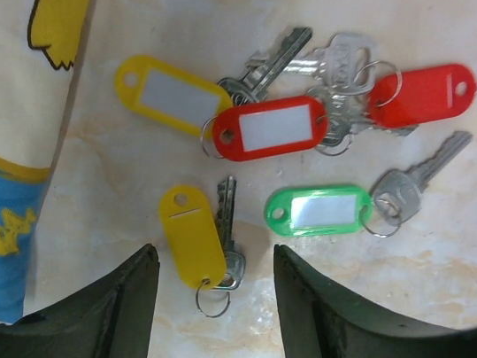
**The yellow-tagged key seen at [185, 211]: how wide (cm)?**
2.1

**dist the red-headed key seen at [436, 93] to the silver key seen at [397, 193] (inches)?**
1.8

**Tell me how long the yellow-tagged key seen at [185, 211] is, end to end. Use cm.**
4.8

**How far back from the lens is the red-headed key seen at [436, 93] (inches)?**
5.7

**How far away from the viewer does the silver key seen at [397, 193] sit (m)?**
0.159

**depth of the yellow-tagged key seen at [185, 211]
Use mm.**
150

